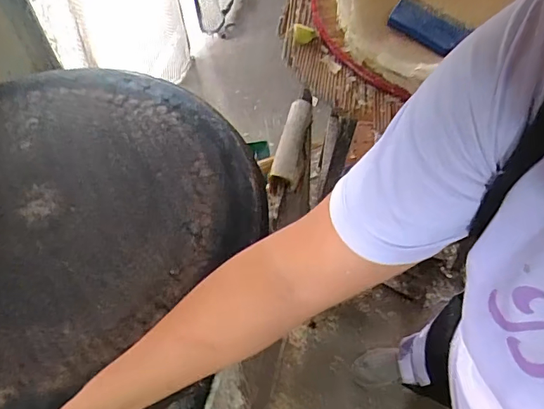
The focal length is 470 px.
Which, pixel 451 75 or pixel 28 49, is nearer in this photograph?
pixel 451 75

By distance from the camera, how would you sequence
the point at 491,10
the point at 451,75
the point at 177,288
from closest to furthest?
the point at 451,75 < the point at 177,288 < the point at 491,10

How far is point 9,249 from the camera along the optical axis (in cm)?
64.1

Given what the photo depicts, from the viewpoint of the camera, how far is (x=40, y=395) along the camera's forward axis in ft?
1.80

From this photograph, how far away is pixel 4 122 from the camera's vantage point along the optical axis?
28.91 inches

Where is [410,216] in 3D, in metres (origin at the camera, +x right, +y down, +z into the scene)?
(0.085, 0.007, 0.285)

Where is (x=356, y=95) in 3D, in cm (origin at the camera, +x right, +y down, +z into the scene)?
(16.2, -20.8, 89.4)

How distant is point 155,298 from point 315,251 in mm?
317

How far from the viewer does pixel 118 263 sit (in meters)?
0.62

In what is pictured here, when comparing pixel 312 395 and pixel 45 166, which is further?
pixel 312 395

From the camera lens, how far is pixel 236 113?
1.69 metres

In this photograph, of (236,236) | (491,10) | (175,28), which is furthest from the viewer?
(175,28)

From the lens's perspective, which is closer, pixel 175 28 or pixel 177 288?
pixel 177 288

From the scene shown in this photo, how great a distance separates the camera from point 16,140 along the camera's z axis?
0.73 m

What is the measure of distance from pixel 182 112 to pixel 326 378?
0.84 metres

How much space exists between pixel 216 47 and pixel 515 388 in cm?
190.9

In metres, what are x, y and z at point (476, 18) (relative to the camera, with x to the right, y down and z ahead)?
(0.403, -0.366, 0.919)

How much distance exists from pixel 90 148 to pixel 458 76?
24.36 inches

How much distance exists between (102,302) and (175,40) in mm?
1417

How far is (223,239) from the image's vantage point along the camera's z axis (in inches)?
26.68

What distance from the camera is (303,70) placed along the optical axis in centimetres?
95.4

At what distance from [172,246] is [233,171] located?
0.471 ft

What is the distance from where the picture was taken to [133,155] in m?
0.72
